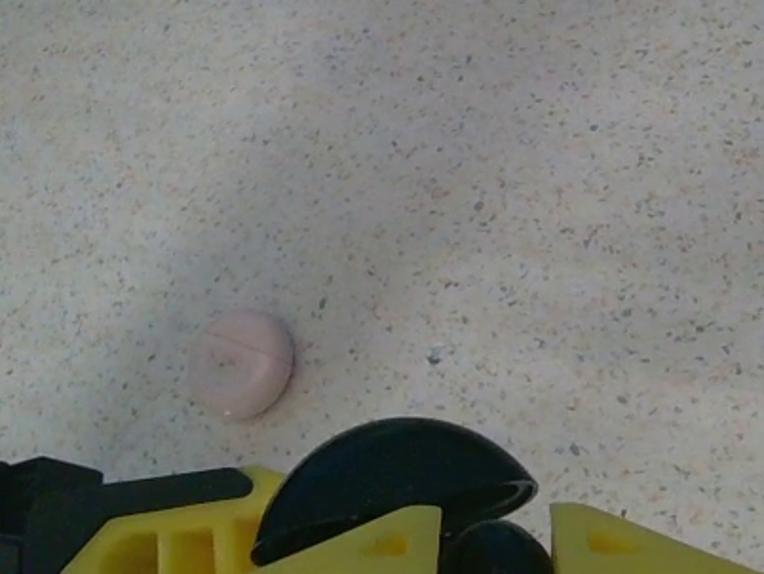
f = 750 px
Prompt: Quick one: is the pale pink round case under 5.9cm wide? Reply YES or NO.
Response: YES

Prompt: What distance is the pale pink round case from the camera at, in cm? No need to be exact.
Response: 32cm

